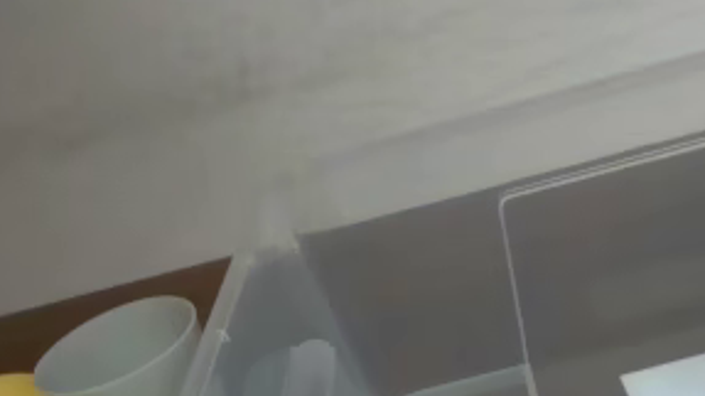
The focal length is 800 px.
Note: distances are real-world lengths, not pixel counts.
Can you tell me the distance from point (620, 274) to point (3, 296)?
53.1 centimetres

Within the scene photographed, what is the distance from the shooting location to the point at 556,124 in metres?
0.343

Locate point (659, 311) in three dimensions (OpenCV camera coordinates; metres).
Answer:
(0.150, 0.054, 0.369)

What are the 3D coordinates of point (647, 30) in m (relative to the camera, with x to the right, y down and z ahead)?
(0.214, -0.122, 0.567)

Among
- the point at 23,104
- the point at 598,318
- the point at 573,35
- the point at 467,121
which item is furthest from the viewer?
the point at 23,104

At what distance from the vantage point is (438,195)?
1.172 feet

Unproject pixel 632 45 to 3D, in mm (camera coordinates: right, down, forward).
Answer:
(205, -112, 572)

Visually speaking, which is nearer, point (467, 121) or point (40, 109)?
point (467, 121)

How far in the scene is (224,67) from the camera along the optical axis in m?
0.612

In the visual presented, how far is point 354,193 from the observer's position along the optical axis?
35.9cm

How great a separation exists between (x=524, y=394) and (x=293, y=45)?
1.074 feet

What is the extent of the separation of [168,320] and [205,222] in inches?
10.08

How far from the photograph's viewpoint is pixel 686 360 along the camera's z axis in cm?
35.2

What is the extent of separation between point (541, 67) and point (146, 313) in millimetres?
333

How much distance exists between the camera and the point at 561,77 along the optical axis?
1.921 feet

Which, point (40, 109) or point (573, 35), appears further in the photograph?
point (40, 109)

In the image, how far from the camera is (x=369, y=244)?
36.8 cm

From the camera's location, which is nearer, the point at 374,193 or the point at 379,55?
the point at 374,193

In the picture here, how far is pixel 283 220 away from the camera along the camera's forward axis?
0.346 m

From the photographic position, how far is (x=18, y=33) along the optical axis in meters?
0.620

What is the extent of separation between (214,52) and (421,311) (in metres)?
0.305

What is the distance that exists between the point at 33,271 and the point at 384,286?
0.414 m

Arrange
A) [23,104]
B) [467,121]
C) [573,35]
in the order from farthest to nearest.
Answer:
1. [23,104]
2. [573,35]
3. [467,121]
